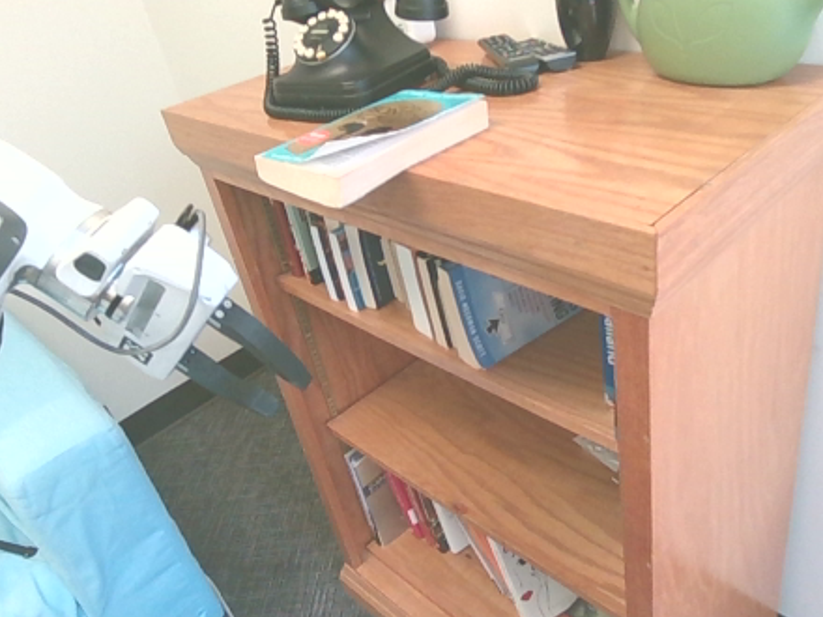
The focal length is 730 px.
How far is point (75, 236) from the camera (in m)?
0.586
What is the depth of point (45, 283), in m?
0.593
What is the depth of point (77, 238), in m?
0.586
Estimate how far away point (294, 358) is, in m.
0.636
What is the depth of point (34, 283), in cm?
60.1
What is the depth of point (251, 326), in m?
0.617
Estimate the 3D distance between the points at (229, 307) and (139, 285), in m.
0.071
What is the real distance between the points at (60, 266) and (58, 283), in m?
0.015
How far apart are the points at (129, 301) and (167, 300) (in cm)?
4.9
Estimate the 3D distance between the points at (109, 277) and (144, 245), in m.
0.040
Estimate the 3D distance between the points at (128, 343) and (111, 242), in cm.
16.0
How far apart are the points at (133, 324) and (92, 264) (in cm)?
9.8
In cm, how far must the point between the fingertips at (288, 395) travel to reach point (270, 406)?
4.0
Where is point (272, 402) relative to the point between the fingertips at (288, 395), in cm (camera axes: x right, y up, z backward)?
-2.4, -1.1, -3.1
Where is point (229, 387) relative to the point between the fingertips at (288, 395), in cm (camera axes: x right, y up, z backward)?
-5.9, 0.5, -1.4
